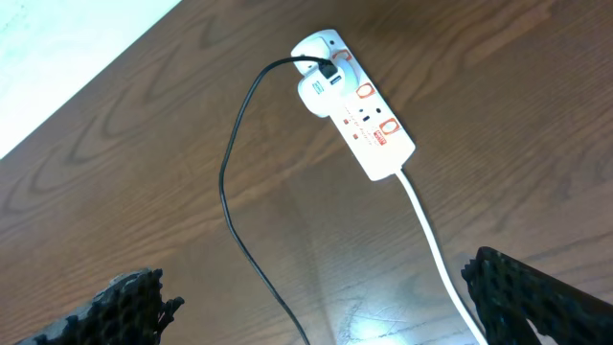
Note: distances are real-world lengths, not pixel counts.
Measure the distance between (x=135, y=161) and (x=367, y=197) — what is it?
1.257 ft

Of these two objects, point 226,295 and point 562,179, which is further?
point 226,295

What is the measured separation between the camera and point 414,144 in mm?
381

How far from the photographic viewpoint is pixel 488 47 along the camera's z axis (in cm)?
36.3

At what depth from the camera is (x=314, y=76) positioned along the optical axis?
364 mm

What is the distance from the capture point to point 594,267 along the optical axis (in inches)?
12.61

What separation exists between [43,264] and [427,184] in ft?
2.22

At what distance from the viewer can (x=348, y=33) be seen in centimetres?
41.6

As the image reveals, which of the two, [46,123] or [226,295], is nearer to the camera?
[226,295]

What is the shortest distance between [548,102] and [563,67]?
0.133ft

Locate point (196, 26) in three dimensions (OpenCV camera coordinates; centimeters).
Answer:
(-17.0, -23.1, 49.4)

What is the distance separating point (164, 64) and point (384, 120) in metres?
0.37

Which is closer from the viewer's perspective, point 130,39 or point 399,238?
point 399,238

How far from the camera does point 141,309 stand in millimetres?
81

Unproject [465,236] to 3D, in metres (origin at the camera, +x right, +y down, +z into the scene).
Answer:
(0.187, 0.075, 0.359)

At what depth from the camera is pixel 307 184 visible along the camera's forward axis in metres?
0.42

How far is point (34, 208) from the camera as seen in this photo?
584 mm

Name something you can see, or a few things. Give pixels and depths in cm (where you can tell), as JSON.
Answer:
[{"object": "black plug", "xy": [329, 70], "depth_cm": 35.8}, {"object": "socket", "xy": [359, 109], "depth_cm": 37.9}, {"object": "cable", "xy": [221, 188]}]
